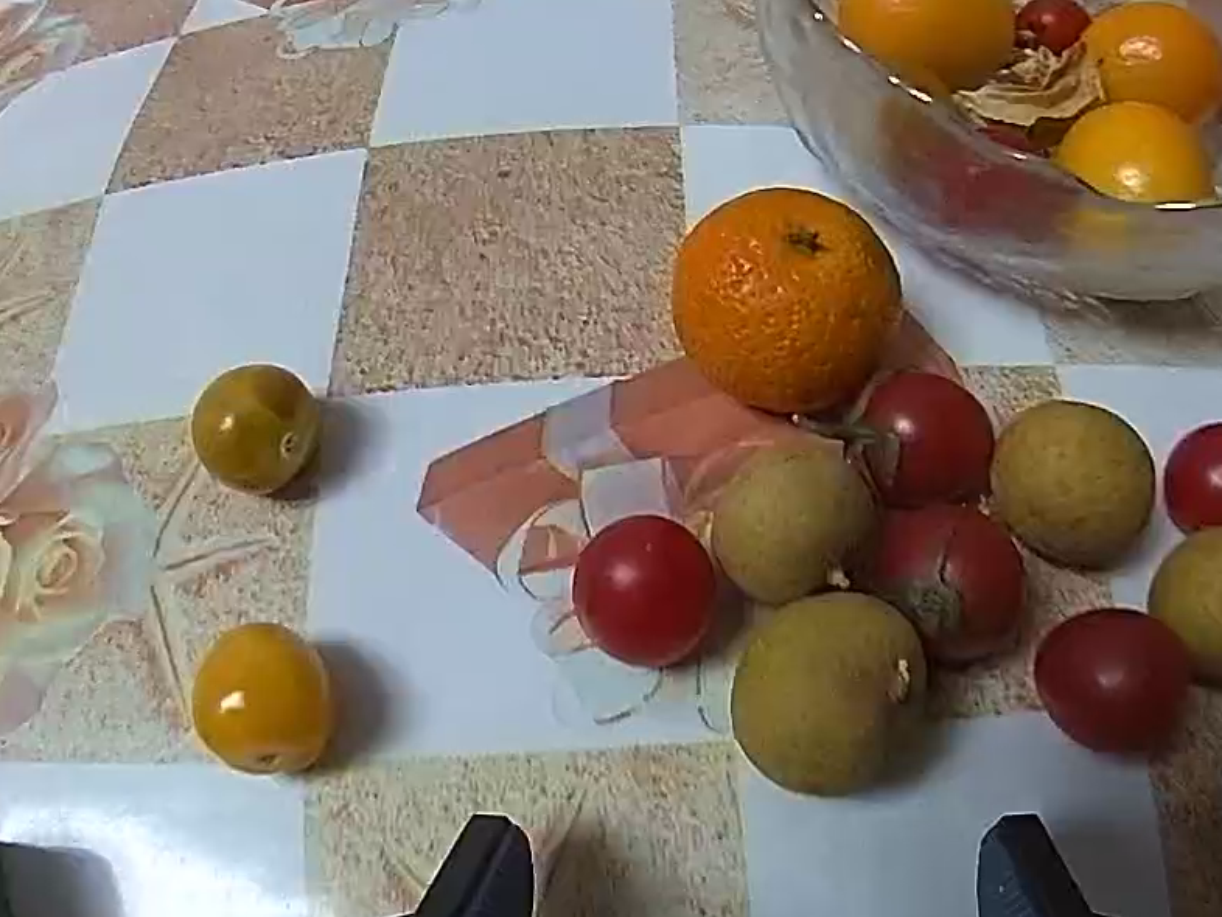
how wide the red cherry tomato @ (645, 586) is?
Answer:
2.0 centimetres.
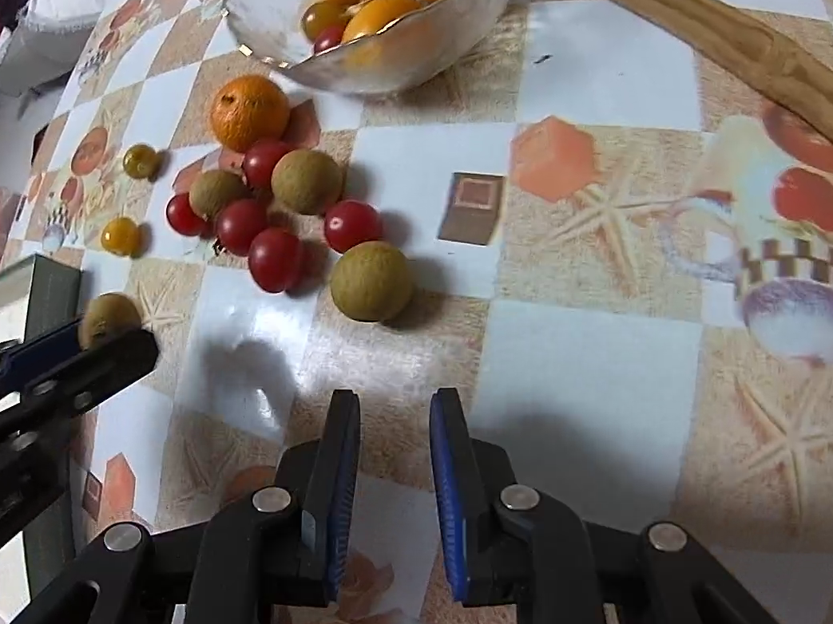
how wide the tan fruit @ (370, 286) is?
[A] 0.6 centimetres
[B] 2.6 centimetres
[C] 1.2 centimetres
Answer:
[B] 2.6 centimetres
